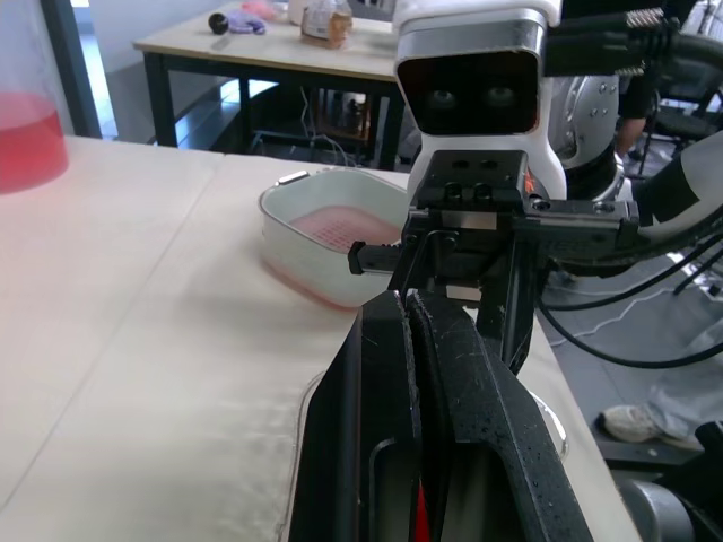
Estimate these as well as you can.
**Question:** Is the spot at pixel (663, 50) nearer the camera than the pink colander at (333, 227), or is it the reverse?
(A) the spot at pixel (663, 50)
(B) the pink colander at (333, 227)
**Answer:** (A)

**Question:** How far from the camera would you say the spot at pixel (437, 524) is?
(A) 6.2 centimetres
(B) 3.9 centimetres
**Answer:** (A)

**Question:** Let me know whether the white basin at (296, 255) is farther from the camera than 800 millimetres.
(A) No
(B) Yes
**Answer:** (A)

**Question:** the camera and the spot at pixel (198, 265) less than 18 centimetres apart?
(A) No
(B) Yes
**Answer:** (A)

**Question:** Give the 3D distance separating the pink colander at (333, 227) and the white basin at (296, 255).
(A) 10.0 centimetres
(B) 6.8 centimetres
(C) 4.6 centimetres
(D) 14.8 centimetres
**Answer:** (A)

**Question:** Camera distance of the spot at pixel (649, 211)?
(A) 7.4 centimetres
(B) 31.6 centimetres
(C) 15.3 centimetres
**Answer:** (B)

